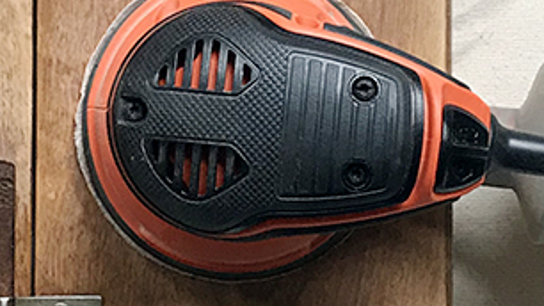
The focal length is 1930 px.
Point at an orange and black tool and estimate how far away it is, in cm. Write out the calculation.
Pixel: (265, 125)
Edge pixels: (82, 112), (488, 137)
Size in the image = √((488 - 82)² + (137 - 112)²) = 407 px
True size ≈ 15.5 cm
Depth = focal length × true size / size in the image = 1930 × 15.5 / 407 = 73.5 cm
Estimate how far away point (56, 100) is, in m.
0.794
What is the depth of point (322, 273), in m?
0.803
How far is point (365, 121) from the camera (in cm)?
72.2
